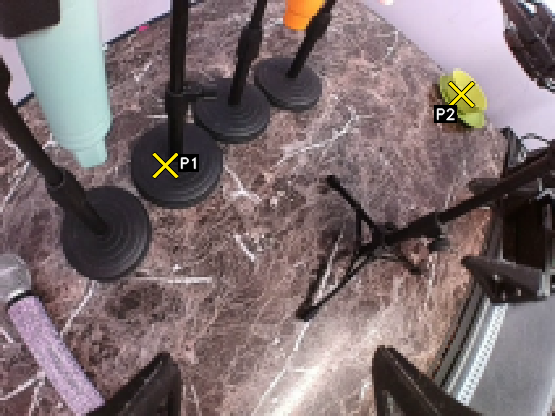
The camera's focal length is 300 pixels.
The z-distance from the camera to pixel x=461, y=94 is 0.51 meters.
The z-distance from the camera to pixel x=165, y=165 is 0.33 meters.
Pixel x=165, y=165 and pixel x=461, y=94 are 0.59 meters apart.
